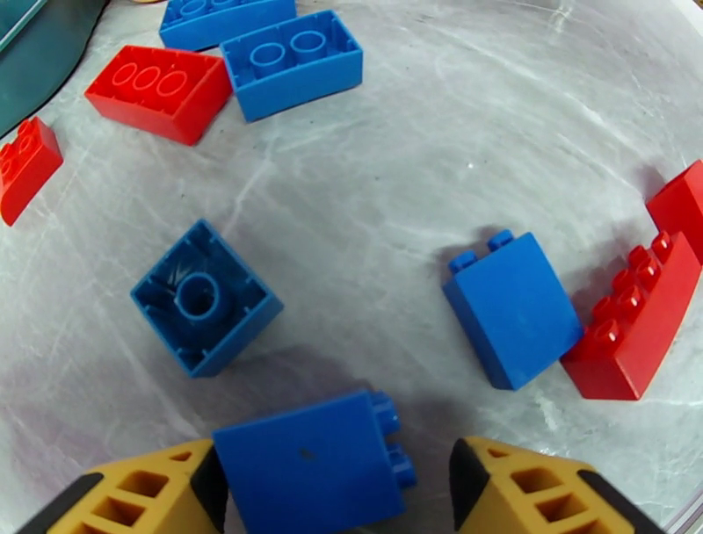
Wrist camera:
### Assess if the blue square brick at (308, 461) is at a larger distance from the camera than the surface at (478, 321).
Nope

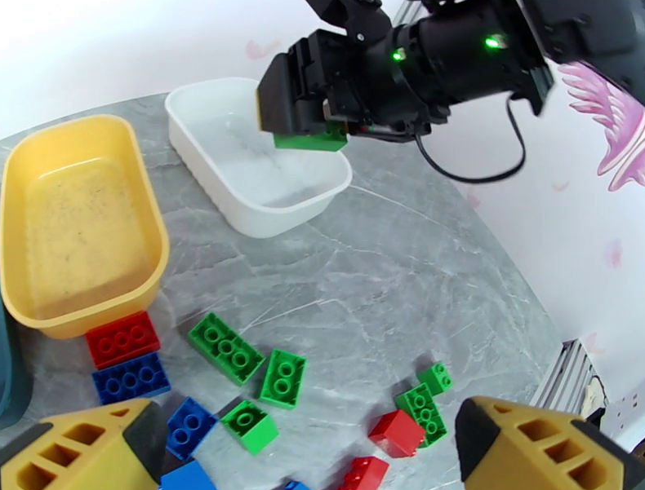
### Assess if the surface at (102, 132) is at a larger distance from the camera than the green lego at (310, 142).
Yep

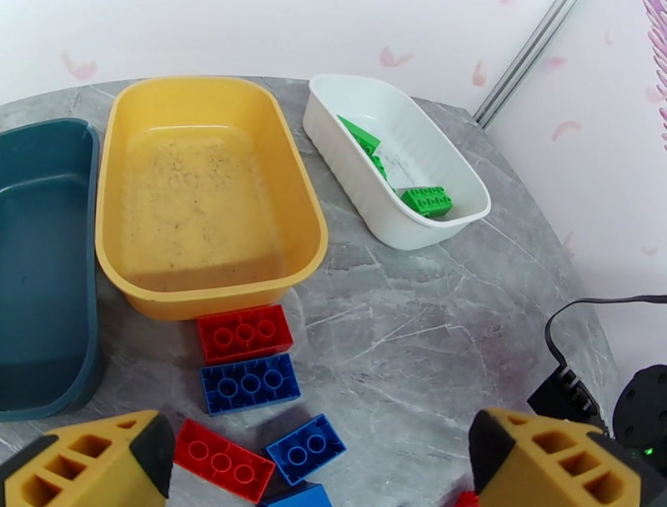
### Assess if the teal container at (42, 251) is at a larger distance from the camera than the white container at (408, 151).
Nope

